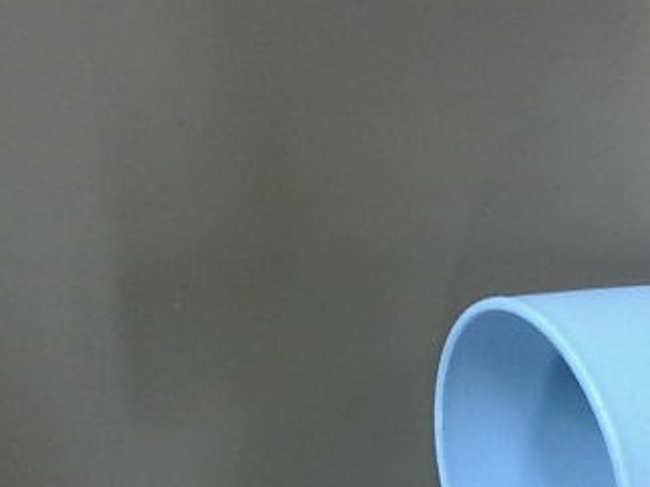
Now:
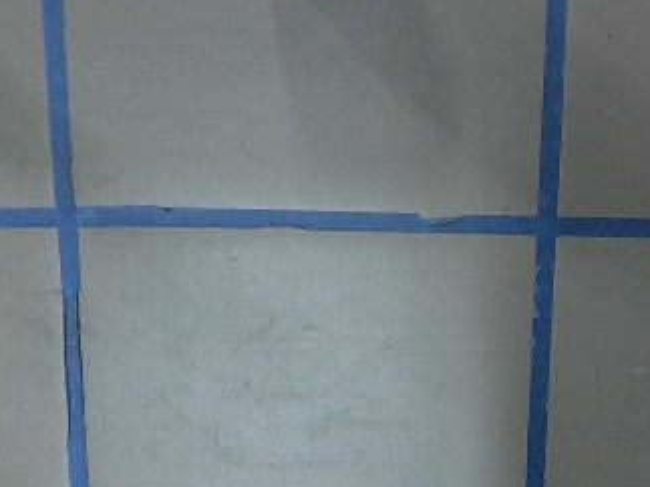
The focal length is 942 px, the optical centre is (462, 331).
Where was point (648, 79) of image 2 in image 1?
[16, 278]
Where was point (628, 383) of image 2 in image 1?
out of view
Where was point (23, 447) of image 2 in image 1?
out of view
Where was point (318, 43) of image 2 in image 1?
out of view
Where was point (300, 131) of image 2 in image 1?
out of view
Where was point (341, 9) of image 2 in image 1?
out of view
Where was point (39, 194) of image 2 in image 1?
out of view
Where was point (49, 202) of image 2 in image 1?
out of view
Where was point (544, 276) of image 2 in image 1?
out of view
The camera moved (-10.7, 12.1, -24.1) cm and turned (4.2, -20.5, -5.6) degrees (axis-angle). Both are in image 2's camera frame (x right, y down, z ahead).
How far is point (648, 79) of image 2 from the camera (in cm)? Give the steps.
In image 1: (16, 278)
Lens distortion: small
Corrected for the turn = (16, 278) rotated by (-4.2, 20.5, 5.6) degrees = (386, 326)
Disparity in x = 386 - 648 = -262 px
Pixels from centre = 386 - 462 = -76 px
Depth = (focal length · move right - pixels from centre · move ahead) / disparity = (942 · (-10.7) - (-76) · (-24.1)) / (-262) = (-10079.4 - 1831.6) / (-262) = -11911 / (-262) = 45.5 cm
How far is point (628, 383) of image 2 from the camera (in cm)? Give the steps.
In image 1: out of view, so can't triangulate
Depth ≈ 48.4 cm
